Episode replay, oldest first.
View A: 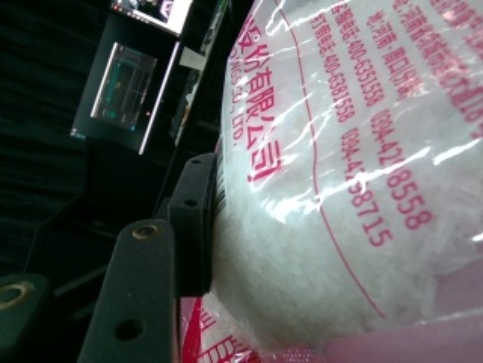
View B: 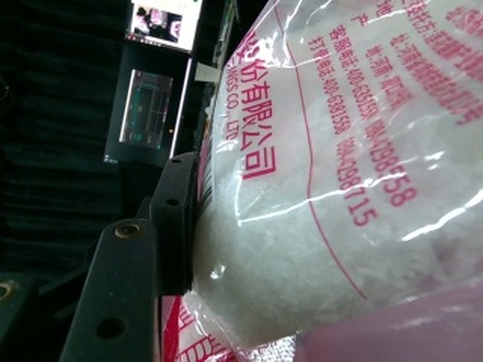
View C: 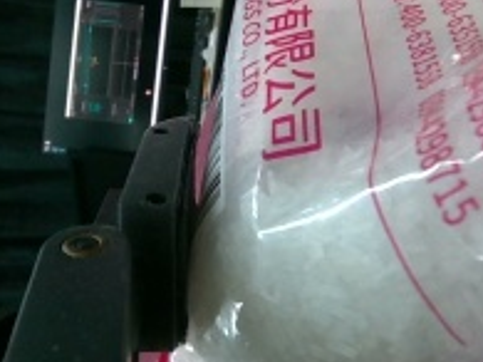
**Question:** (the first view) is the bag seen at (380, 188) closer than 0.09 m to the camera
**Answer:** Yes.

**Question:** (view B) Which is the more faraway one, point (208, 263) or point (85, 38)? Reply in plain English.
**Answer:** My answer is point (85, 38).

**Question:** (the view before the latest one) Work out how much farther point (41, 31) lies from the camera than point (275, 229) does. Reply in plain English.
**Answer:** 1.62 m, approximately.

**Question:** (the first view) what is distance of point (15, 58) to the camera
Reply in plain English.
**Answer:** It's 1.67 m away.

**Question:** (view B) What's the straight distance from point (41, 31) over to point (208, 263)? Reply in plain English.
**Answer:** Looks like 2.12 m.

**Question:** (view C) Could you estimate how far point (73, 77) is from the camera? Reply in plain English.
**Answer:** 1.58 m from the camera.

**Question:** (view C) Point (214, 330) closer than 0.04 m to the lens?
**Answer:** No.

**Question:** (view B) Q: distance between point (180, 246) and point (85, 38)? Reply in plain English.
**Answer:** Roughly 2.01 m.

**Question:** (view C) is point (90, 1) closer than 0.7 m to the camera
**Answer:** No.

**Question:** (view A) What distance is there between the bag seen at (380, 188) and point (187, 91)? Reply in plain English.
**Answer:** Somewhere around 1.44 m.

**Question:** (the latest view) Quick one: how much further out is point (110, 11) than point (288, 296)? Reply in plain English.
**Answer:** Roughly 1.48 m farther from the camera.

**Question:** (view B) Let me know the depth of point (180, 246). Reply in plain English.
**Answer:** 0.09 m, roughly.

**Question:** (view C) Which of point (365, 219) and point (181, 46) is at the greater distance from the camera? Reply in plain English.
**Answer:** Point (181, 46) is further.

